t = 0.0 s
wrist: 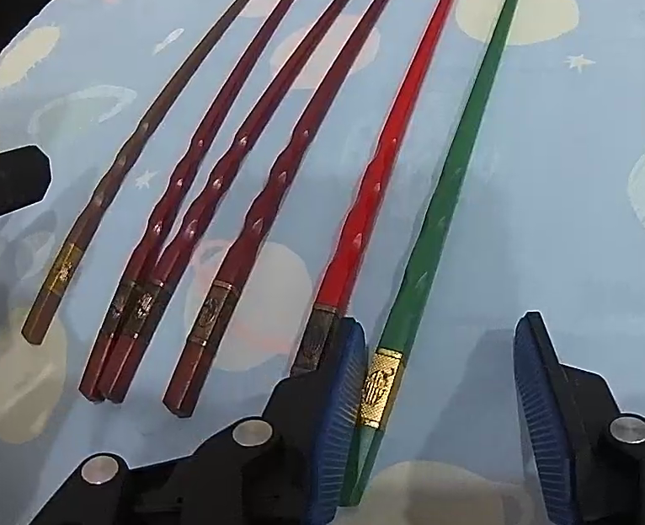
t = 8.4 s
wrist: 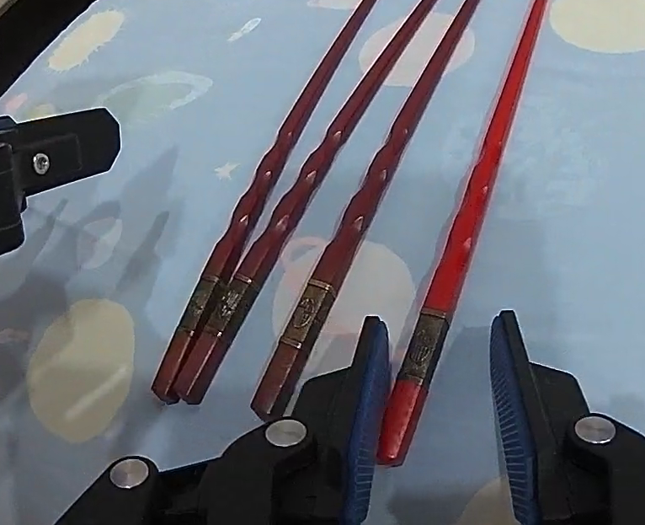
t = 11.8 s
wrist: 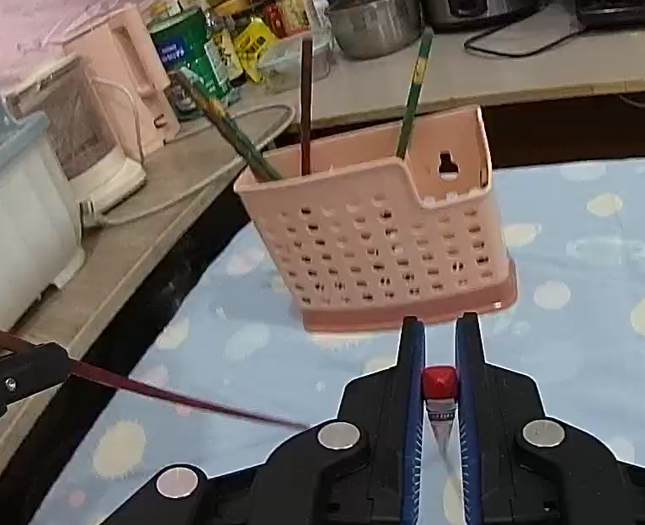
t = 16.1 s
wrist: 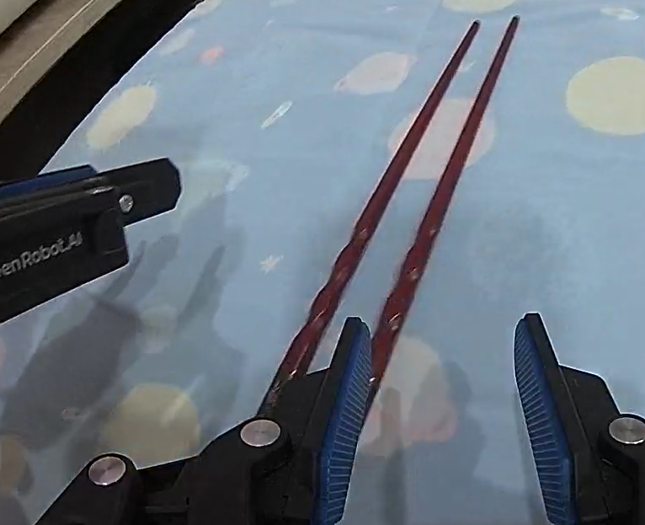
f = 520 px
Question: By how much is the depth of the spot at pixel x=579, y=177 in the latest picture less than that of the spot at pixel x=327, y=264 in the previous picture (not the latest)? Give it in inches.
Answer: 9.0 in

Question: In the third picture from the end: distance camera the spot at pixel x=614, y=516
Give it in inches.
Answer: 2.2 in

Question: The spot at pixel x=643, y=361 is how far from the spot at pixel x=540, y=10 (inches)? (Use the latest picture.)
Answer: 7.9 in

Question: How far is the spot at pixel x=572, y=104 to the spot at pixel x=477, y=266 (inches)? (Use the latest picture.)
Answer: 3.5 in

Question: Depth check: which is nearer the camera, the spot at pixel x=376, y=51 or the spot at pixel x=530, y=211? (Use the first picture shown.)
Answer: the spot at pixel x=530, y=211

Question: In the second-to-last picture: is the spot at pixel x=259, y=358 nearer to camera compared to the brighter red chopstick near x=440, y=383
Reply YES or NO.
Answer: NO

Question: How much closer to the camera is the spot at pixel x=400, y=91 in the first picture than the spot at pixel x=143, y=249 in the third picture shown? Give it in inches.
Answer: 15.4 in

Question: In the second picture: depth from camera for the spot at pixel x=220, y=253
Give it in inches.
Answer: 6.5 in

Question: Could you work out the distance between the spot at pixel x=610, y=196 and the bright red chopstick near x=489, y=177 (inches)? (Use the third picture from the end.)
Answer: 1.5 in

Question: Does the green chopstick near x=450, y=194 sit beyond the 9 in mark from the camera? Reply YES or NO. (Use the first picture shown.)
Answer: NO

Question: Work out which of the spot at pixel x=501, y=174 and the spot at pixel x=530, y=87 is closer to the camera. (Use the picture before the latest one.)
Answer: the spot at pixel x=501, y=174

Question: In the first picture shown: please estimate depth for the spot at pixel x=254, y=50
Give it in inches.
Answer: 8.5 in

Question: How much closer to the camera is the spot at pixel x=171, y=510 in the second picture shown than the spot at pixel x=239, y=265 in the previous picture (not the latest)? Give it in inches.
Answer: 20.1 in

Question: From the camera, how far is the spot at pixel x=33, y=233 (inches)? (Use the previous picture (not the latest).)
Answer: 20.1 in

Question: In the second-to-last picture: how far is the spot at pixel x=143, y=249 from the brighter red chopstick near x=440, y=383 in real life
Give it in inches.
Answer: 20.5 in

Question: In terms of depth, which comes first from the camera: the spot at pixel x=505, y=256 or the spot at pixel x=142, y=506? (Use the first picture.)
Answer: the spot at pixel x=142, y=506

